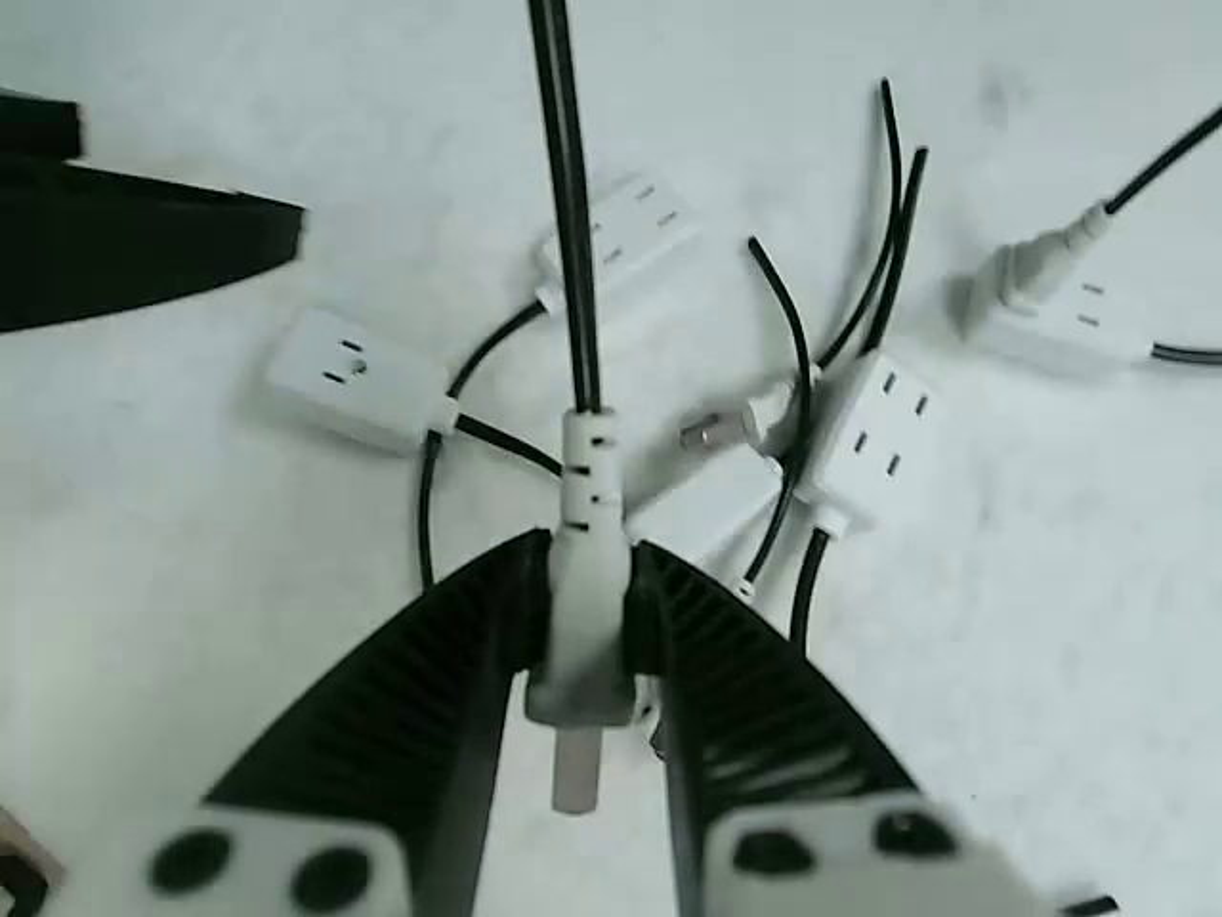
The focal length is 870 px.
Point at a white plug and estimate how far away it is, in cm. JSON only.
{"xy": [340, 377], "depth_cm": 27.1}
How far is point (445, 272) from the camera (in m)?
0.306
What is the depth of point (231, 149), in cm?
33.1
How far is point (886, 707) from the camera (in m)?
0.246
